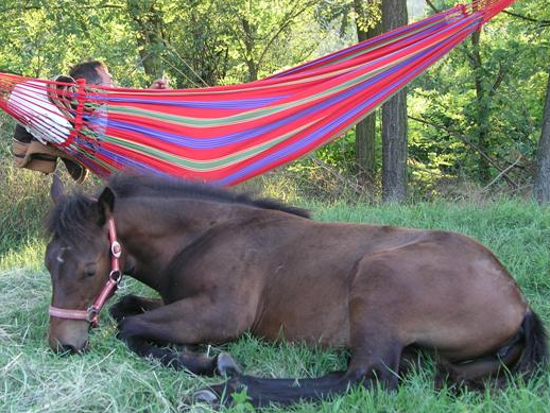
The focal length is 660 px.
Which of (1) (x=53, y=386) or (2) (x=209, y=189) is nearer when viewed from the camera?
(1) (x=53, y=386)

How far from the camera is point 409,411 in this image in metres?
2.49

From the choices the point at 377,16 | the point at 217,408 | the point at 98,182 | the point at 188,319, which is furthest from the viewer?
the point at 377,16

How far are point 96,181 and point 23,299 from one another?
3412mm

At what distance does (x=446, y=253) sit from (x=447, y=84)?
33.4 feet

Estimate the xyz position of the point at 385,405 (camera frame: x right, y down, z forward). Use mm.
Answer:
(423, 758, 2538)

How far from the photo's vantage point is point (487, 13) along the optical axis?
5.46 m

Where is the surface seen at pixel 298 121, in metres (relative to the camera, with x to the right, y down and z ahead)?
(0.17, -0.61, 4.79)

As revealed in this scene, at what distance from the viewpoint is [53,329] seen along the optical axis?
307 centimetres

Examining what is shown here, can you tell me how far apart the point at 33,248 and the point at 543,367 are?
13.2 feet

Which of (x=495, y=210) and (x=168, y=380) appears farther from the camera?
(x=495, y=210)

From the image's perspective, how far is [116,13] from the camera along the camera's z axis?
11.5 metres

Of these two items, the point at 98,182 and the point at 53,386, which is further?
the point at 98,182

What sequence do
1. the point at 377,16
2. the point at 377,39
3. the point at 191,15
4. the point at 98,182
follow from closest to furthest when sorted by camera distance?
the point at 377,39 → the point at 98,182 → the point at 377,16 → the point at 191,15

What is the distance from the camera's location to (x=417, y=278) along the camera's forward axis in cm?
293

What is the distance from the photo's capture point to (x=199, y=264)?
3428 millimetres

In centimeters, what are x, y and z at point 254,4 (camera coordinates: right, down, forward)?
(-36, -349, 1156)

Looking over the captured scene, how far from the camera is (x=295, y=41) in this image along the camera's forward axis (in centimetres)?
1332

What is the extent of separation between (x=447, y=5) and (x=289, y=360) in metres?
11.3

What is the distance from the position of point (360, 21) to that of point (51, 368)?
778cm

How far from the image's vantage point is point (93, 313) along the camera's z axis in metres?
3.11

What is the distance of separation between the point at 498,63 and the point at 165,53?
20.1 feet

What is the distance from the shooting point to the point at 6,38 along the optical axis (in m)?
10.9
